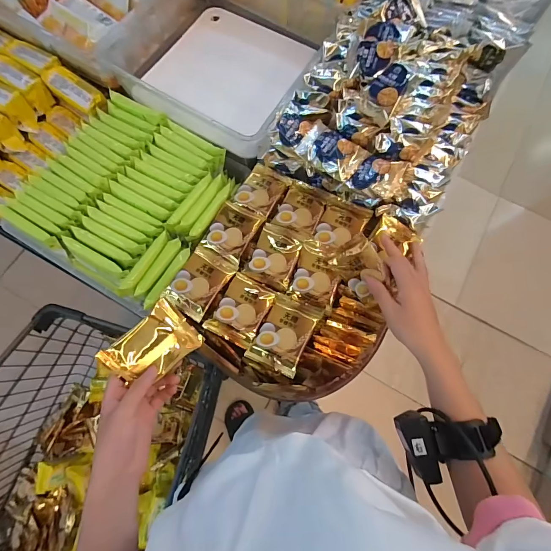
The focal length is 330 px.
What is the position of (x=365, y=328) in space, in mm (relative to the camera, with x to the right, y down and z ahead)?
(129, 76, 469)

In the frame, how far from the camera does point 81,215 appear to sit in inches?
19.27

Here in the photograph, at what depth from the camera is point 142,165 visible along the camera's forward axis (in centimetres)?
52.4

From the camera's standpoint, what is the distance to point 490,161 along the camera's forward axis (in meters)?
1.770

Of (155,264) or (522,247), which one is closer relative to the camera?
(155,264)

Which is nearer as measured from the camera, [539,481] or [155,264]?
[155,264]

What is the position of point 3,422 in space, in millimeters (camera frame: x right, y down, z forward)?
(-540, 291, 647)

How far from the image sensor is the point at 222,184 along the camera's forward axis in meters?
0.516

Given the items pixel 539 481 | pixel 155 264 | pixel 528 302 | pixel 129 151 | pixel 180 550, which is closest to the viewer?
pixel 180 550

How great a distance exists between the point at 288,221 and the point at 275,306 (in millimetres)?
135

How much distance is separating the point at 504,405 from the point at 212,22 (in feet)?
5.025

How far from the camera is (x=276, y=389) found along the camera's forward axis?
0.417 meters

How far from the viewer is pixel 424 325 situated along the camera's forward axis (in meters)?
0.375

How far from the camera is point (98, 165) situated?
20.41 inches

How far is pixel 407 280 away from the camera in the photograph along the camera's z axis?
0.397 metres

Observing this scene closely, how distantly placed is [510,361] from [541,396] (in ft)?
0.623

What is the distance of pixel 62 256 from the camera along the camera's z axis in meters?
0.502

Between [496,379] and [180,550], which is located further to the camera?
[496,379]

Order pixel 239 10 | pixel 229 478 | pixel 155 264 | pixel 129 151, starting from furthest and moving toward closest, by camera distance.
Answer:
1. pixel 239 10
2. pixel 129 151
3. pixel 155 264
4. pixel 229 478

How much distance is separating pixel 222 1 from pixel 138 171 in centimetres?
41.9

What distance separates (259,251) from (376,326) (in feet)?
0.651

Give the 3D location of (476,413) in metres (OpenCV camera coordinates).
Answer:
(0.213, 0.147, 0.346)

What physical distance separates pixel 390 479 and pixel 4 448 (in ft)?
2.512
